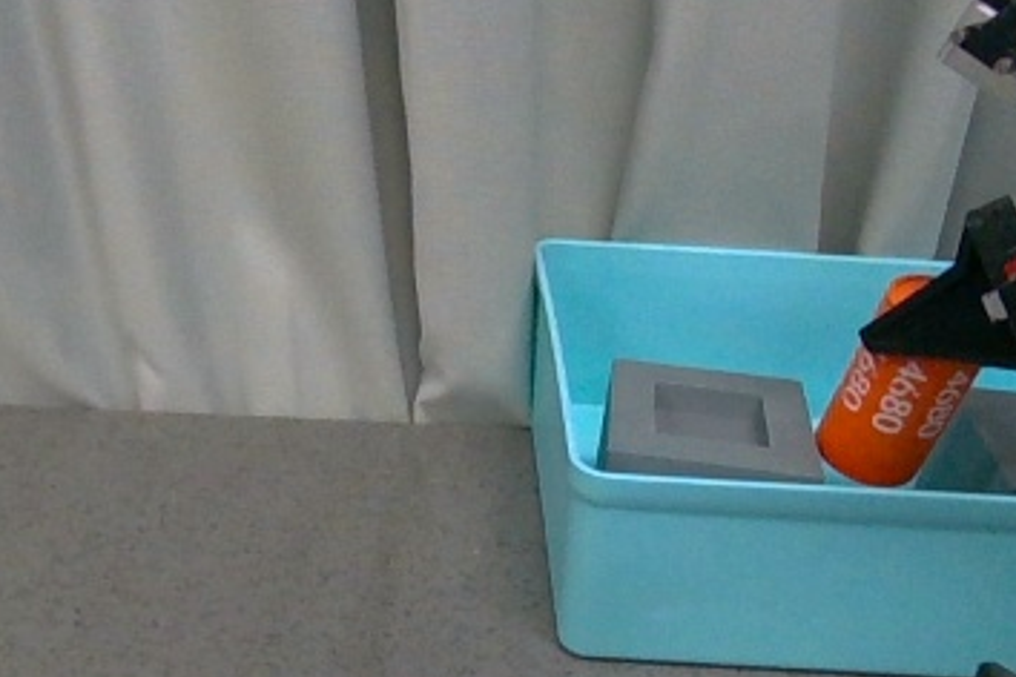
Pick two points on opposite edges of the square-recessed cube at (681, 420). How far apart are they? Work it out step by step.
Actual size ≈ 9.0 cm
Opposite edges: (606, 415), (809, 431)
Apparent size = √((809 − 606)² + (431 − 415)²) = 204 px
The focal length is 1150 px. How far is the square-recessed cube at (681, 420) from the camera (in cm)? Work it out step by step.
Distance from the camera = focal length × actual size ÷ apparent size = 1150 × 9.0 ÷ 204 = 50.7 cm
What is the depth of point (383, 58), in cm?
57.5
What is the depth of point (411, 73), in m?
0.554
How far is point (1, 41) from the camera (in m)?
0.572
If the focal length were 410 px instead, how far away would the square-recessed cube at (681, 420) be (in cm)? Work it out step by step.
Distance from the camera = focal length × actual size ÷ apparent size = 410 × 9.0 ÷ 204 = 18.1 cm
